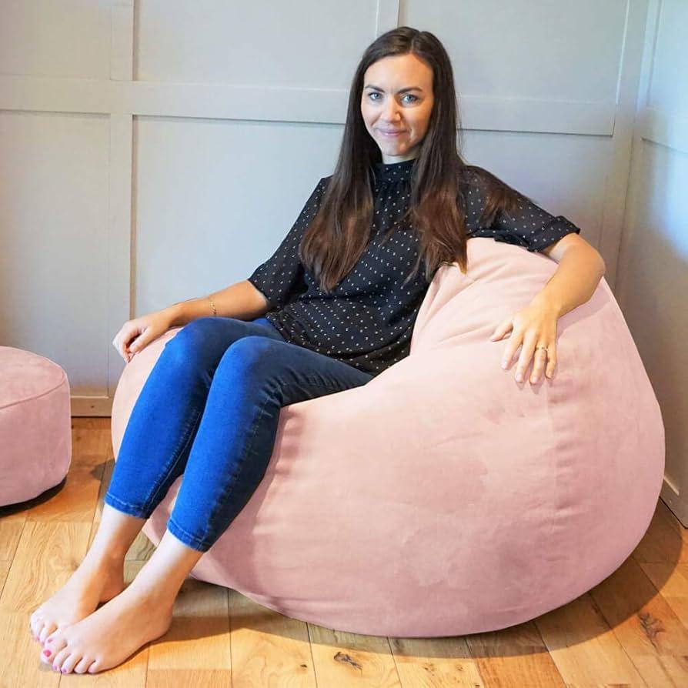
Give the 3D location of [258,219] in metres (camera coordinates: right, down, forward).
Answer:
(-0.22, -0.32, 2.81)

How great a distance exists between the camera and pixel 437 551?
180 cm

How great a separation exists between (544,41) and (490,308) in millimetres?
1060

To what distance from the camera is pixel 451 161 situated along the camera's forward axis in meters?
2.19

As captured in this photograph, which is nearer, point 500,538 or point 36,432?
point 500,538

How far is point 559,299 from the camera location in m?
1.92

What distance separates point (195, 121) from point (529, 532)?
1.43 m

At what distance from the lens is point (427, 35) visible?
217 centimetres

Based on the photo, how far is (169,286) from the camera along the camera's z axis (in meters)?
2.84

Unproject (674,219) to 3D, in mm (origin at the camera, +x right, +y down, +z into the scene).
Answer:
(781, -294, 2561)

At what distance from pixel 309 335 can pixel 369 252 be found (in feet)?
0.69

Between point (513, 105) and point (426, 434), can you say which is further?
point (513, 105)

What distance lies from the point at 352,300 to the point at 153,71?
87cm

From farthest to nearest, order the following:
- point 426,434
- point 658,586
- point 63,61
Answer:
point 63,61, point 658,586, point 426,434

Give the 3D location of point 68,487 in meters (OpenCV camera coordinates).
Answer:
(-0.63, 0.33, 2.48)

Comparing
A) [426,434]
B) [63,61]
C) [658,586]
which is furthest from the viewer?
[63,61]

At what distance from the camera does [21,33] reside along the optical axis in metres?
2.61

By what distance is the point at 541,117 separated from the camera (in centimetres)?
277

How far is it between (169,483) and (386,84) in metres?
0.89

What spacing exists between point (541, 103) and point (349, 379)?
3.79 ft

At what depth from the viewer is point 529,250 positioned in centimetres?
213

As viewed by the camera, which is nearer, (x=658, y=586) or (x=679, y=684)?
(x=679, y=684)

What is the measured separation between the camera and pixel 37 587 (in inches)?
79.6
